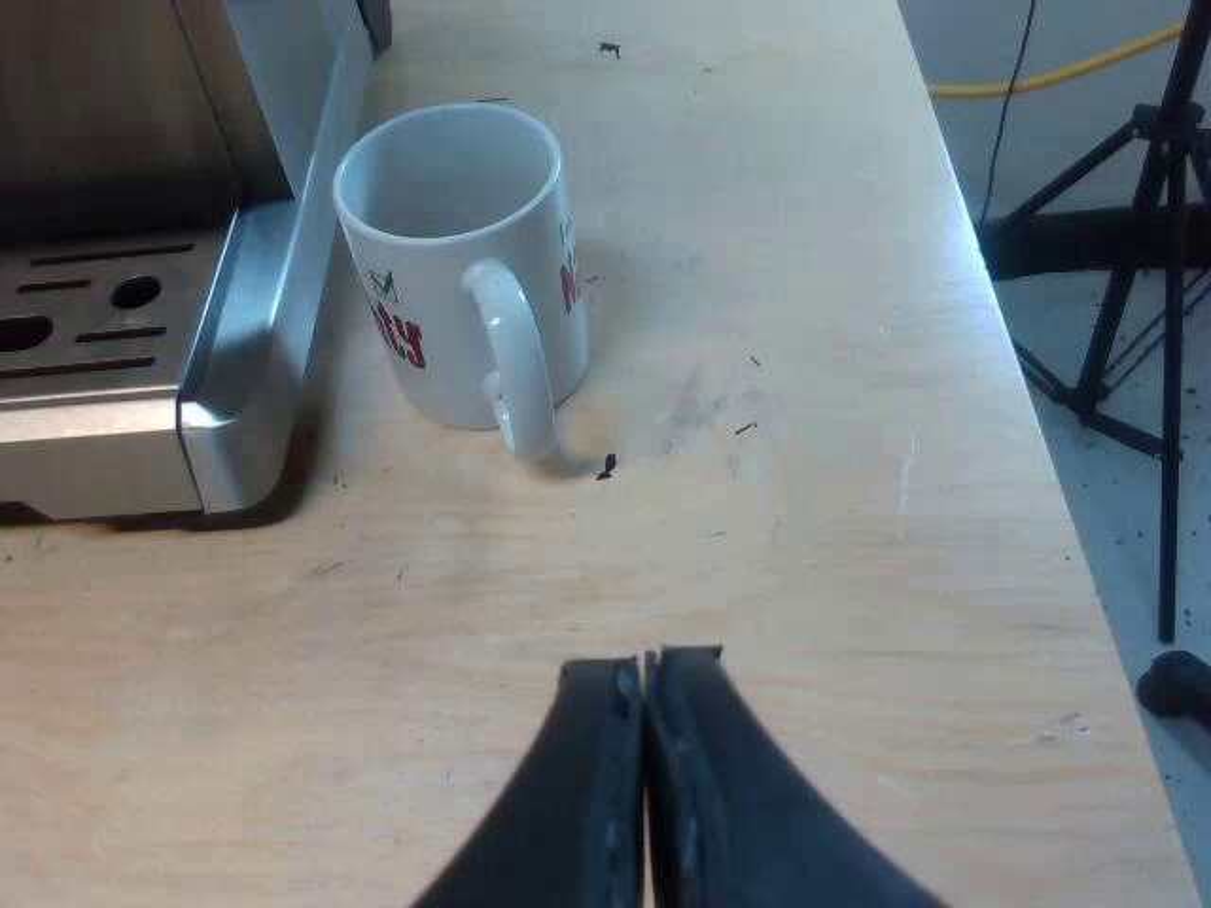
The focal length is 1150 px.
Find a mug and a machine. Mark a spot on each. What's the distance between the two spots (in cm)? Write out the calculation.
Mug: at (456, 265), depth: about 39.1 cm
Machine: at (245, 360), depth: about 41.8 cm
Gap in the image plane: about 8.5 cm
Depth gap = 41.8 - 39.1 = 2.7 cm
Distance = sqrt(gap in the image plane^2 + depth gap^2) = sqrt(8.5^2 + 2.7^2) = 8.9 cm
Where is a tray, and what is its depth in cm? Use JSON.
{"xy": [76, 341], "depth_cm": 42.7}
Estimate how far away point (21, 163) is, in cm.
46.1
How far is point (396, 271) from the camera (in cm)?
39.7
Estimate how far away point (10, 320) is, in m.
0.438
